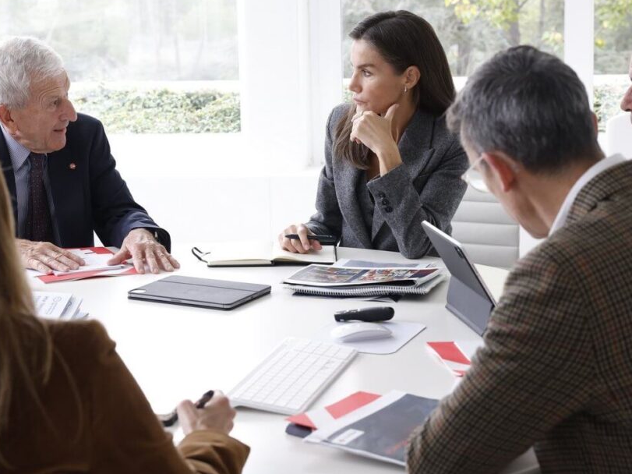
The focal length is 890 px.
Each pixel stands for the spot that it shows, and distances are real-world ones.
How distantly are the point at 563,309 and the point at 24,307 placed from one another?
655mm

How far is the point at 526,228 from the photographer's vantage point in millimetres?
1404

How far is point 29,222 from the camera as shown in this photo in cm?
294

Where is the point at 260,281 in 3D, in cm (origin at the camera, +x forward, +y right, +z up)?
(246, -15, -12)

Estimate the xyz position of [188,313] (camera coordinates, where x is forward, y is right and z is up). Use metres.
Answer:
(2.19, -0.31, -0.19)

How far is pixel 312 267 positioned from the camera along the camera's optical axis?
2498 mm

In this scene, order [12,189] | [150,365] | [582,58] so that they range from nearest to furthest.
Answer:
[150,365] → [12,189] → [582,58]

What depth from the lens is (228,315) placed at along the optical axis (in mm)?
2166

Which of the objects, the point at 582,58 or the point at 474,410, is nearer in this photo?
the point at 474,410

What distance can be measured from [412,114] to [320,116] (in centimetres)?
143

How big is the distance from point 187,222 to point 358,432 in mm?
2853

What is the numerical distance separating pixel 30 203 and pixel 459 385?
6.90 ft

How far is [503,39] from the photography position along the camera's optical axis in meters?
4.17

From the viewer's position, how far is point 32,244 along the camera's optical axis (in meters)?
2.66

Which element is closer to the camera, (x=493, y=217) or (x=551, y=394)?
(x=551, y=394)

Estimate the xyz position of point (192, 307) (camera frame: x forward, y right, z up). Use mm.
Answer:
(2239, -312, -177)

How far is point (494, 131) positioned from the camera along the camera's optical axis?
129cm

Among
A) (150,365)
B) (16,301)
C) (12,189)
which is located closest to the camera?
(16,301)

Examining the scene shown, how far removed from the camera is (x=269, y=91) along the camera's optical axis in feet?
13.6

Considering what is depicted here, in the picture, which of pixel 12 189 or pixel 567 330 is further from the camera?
pixel 12 189

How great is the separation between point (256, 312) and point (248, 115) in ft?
7.10

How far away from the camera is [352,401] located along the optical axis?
157cm

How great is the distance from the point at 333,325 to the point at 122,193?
1319 millimetres
